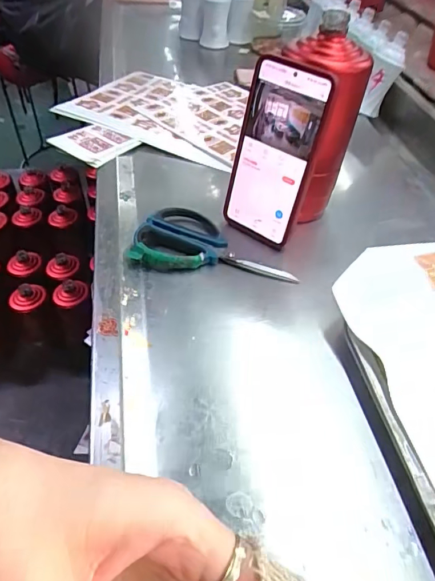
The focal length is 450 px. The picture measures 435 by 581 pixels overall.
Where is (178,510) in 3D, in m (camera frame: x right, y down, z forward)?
(-0.013, 0.076, 0.157)

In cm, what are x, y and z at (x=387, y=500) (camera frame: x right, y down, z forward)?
(11.2, 13.8, 29.9)

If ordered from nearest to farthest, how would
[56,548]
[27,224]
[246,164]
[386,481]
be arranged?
[56,548] → [386,481] → [246,164] → [27,224]

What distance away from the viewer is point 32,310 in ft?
3.326

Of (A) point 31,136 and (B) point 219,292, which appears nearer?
(B) point 219,292

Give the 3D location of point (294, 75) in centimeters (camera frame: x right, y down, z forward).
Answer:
(6.9, -19.2, 40.6)

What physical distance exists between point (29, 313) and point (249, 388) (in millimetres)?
807

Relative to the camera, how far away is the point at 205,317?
0.397m

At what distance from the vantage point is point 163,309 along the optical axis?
40.2cm

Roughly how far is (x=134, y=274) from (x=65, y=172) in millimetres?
1009

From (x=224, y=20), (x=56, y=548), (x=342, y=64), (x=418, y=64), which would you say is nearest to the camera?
(x=56, y=548)

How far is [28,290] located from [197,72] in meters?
0.628

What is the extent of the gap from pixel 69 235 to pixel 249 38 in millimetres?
629

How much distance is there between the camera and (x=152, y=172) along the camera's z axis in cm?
58.4

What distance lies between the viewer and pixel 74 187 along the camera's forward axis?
4.086 ft

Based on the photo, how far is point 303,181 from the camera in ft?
1.437

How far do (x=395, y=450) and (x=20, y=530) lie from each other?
25.8 cm

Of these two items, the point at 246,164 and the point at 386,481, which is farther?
the point at 246,164

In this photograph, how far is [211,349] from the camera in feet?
1.237

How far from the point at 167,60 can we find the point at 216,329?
43.60 inches

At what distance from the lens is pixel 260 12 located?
3.220ft

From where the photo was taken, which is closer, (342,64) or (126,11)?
(342,64)

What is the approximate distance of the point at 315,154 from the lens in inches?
16.81
